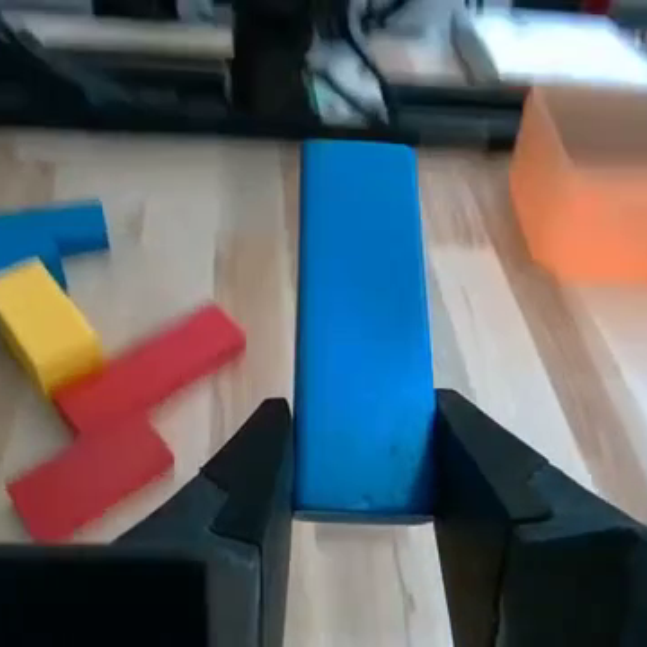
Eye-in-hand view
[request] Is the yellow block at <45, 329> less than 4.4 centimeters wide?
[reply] yes
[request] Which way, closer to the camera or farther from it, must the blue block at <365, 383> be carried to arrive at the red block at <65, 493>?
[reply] farther
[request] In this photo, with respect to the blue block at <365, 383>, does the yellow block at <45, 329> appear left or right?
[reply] left
